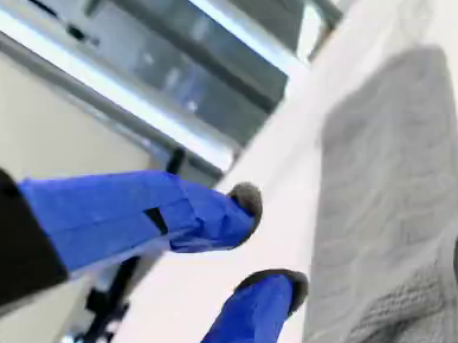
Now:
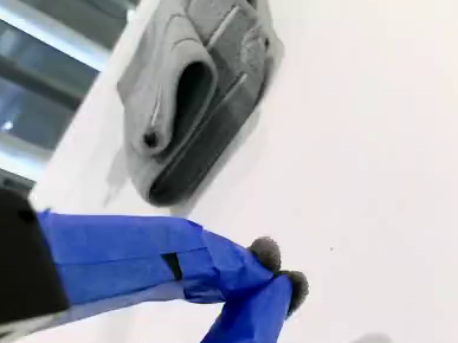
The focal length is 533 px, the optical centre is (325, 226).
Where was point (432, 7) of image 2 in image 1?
out of view
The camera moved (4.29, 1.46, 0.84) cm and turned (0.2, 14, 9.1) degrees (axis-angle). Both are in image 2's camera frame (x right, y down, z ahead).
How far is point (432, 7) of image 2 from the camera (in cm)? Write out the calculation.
Same point in image 1: out of view, so can't triangulate
Estimated depth: about 18.9 cm
